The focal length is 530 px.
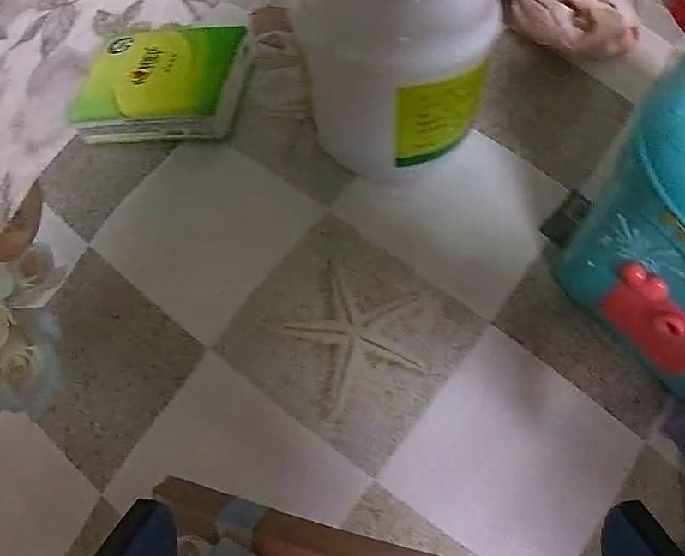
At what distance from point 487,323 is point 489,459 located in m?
0.043

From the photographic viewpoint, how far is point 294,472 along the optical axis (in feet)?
0.493

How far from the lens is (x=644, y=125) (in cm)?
9.7

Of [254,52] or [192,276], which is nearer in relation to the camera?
[192,276]

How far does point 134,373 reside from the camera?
6.49 inches

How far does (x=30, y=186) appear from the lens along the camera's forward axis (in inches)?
7.79

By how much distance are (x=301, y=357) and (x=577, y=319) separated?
9.1 centimetres

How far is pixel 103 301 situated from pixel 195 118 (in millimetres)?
72

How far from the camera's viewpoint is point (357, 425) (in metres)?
0.154

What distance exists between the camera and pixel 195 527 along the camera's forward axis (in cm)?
14.6

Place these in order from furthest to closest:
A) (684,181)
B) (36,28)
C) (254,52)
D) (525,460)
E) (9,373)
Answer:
(36,28) > (254,52) > (9,373) > (525,460) > (684,181)

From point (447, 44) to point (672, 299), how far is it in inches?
3.36

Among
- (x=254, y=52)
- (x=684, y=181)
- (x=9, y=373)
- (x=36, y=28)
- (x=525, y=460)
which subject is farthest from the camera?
(x=36, y=28)

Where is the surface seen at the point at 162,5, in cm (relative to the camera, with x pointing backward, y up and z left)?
(-23.2, 14.1, 9.2)

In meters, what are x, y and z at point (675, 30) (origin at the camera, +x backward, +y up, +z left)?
(-0.213, 0.138, -0.167)

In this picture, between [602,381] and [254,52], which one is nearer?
[602,381]

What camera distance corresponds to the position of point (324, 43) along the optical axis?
12.9cm

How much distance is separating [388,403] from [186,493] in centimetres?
7.0

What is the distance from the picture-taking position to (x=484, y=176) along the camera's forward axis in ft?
0.600

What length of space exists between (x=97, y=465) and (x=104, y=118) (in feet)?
0.411

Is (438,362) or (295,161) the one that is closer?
(438,362)

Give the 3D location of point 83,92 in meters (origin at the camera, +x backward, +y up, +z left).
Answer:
(-0.183, 0.076, 0.103)

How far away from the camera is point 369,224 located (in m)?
0.178
